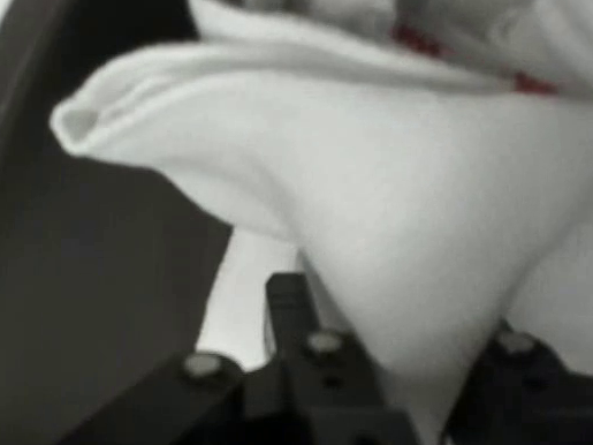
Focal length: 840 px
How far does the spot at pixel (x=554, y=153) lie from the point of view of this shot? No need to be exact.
0.14 m

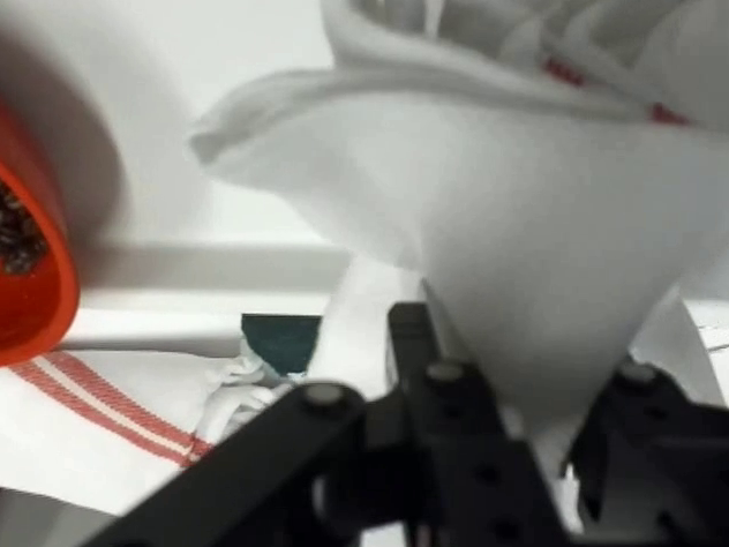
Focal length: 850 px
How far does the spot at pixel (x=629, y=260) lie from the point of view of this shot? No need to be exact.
0.14 m

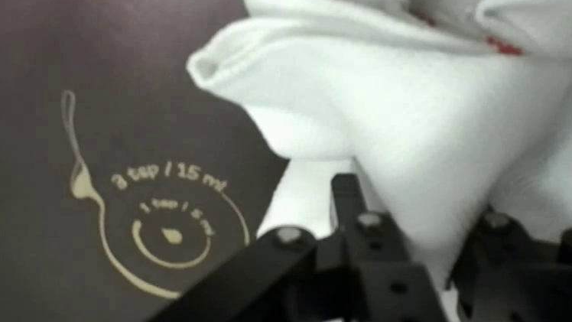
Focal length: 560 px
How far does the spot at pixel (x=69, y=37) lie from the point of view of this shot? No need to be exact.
0.18 m

